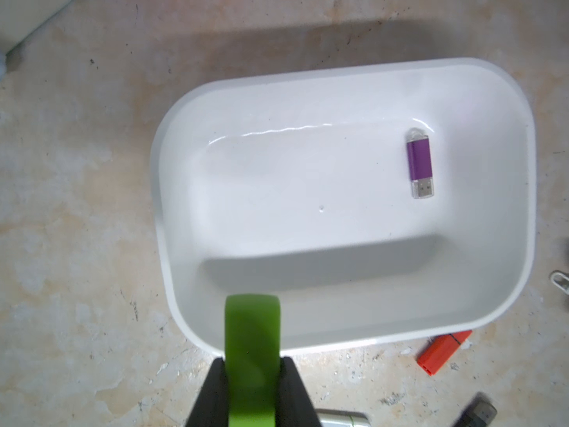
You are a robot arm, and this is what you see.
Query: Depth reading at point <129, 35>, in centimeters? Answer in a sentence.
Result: Seen from the camera, point <129, 35> lies at a depth of 20 cm.
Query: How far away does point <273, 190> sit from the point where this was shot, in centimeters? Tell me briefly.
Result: Point <273, 190> lies at roughly 22 cm from the camera.
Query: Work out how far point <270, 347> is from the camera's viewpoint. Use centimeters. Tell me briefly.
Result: The photo places point <270, 347> at a depth of 8 cm.
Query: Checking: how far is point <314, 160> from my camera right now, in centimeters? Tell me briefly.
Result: Point <314, 160> sits 22 cm from the camera.
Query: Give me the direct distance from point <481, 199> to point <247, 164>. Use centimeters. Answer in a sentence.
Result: In the real scene, point <481, 199> and point <247, 164> are separated by 18 cm, point to point.
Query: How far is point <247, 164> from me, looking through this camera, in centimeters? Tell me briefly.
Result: The distance from the camera to point <247, 164> is 22 cm.
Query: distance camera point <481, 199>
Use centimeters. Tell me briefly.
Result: Point <481, 199> is at a depth of 21 cm.
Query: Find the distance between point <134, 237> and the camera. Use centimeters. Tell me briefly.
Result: Point <134, 237> appears at a camera distance of 21 cm.
